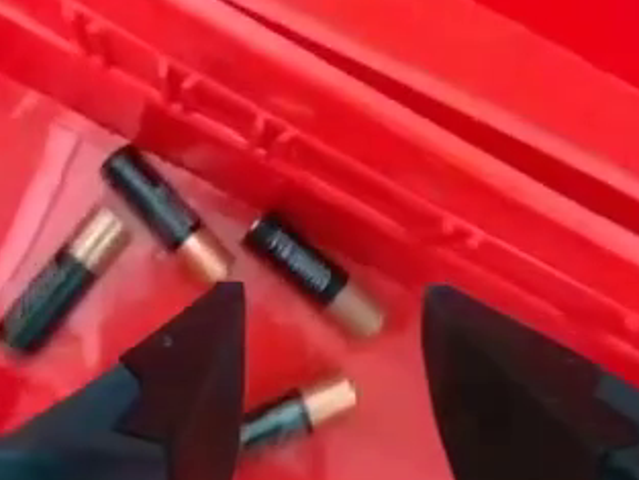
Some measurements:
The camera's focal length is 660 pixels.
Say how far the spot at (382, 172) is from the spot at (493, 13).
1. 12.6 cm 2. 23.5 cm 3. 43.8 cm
1. 12.6 cm
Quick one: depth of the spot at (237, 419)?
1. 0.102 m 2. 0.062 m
1. 0.102 m
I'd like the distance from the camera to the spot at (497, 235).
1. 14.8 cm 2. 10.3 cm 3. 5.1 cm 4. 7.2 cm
1. 14.8 cm
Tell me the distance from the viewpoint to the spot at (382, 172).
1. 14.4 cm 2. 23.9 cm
1. 14.4 cm
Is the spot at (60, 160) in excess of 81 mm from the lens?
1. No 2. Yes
2. Yes
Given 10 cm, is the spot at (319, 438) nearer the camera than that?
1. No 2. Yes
1. No
